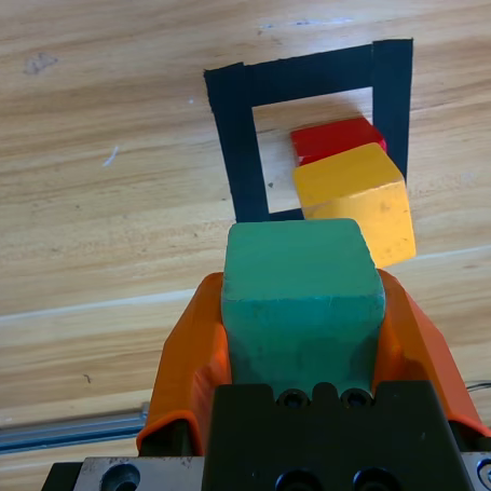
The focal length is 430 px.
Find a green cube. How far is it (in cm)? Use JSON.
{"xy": [299, 302], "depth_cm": 10.7}
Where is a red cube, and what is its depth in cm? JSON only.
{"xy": [337, 139], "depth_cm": 20.4}
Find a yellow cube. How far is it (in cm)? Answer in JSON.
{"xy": [354, 203], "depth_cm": 16.3}
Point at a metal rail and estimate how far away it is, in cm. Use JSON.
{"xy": [45, 431], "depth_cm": 34.5}
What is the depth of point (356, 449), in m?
0.07
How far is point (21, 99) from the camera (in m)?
0.21
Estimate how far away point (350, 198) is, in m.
0.16
